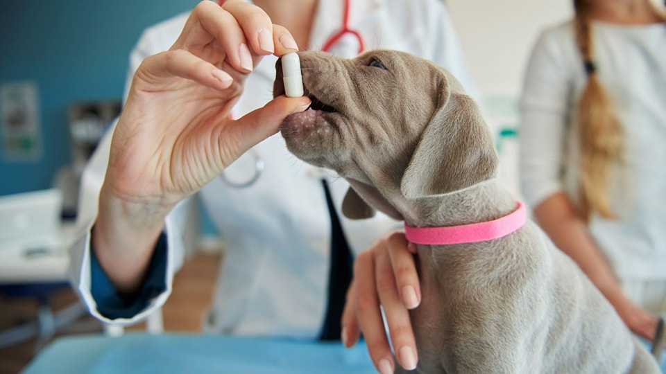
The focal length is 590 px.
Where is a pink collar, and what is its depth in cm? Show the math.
Pixel: (468, 230)
Edges: (407, 239), (525, 221)
Span in the image = sqrt((525 - 407)**2 + (239 - 221)**2) = 119 px
Real span ~ 6.3 cm
Distance = focal length * real span / span in the image = 590 * 6.3 / 119 = 31.2 cm
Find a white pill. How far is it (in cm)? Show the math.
Pixel: (292, 75)
Edges: (289, 53), (295, 97)
Span in the image = sqrt((295 - 289)**2 + (97 - 53)**2) = 44 px
Real span ~ 2.1 cm
Distance = focal length * real span / span in the image = 590 * 2.1 / 44 = 28.2 cm
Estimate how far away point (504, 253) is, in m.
0.306
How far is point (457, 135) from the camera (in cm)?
29.4
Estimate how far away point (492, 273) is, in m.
0.302
